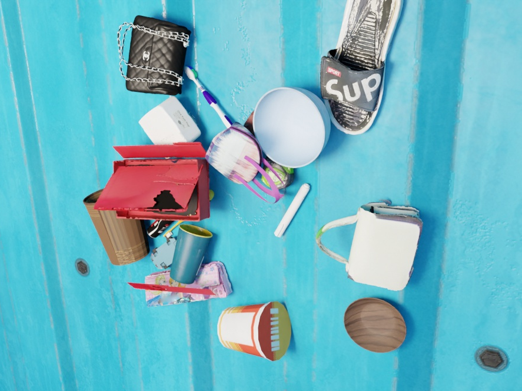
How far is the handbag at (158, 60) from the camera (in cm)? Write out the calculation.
Edge pixels: (152, 17), (152, 93)
Real size across the view: about 15.4 cm
Size in pixels = 93 - 17 = 76 px
Focal length: about 540 px
Depth = focal length * real size / size in pixels = 540 * 15.4 / 76 = 109.4 cm
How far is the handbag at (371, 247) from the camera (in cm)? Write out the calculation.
Edge pixels: (315, 240), (419, 240)
Real size across the view: about 19.0 cm
Size in pixels = 419 - 315 = 104 px
Depth = focal length * real size / size in pixels = 540 * 19.0 / 104 = 98.7 cm
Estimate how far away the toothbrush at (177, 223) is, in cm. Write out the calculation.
Edge pixels: (164, 237), (213, 191)
Real size across the view: about 15.3 cm
Size in pixels = sqrt((213 - 164)^2 + (237 - 191)^2) = 67 px
Depth = focal length * real size / size in pixels = 540 * 15.3 / 67 = 123.3 cm
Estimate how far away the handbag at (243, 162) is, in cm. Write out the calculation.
Edge pixels: (211, 140), (282, 196)
Real size across the view: about 17.8 cm
Size in pixels = sqrt((282 - 211)^2 + (196 - 140)^2) = 90 px
Depth = focal length * real size / size in pixels = 540 * 17.8 / 90 = 106.8 cm
